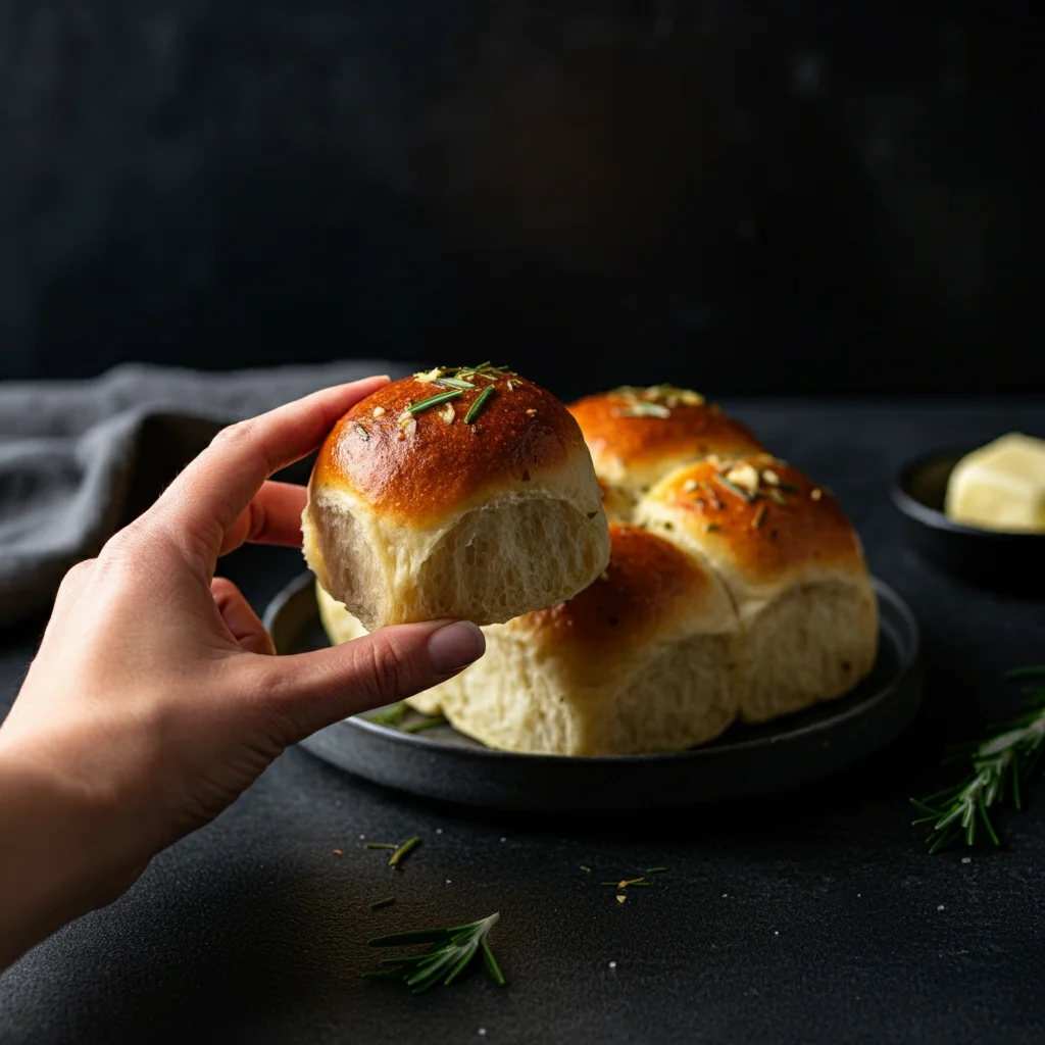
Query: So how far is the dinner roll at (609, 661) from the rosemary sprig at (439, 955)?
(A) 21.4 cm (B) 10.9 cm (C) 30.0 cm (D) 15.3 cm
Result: (B)
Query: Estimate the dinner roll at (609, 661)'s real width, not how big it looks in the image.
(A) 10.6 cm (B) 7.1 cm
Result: (B)
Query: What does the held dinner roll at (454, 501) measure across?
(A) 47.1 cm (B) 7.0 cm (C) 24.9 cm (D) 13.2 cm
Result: (B)
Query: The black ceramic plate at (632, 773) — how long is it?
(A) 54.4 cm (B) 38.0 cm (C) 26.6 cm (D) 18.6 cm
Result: (D)
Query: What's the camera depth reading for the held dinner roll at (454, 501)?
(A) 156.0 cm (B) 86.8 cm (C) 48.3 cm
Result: (C)
